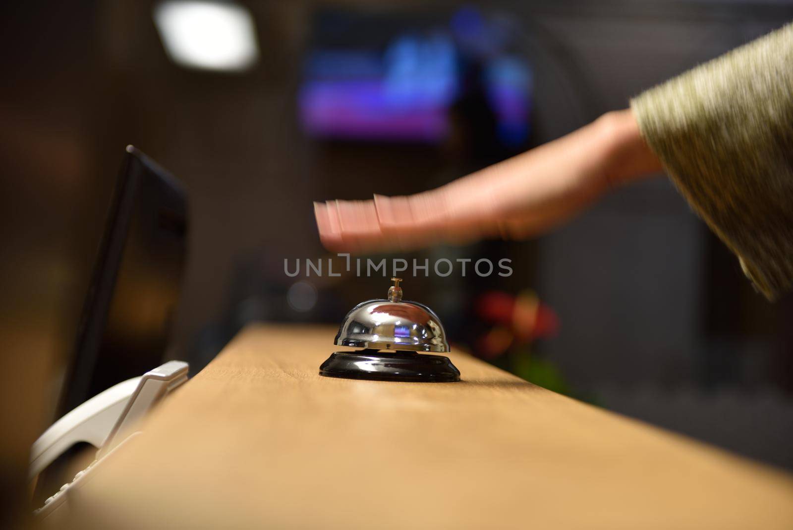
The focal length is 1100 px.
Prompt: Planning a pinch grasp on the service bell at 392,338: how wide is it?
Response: Around 7.6 centimeters

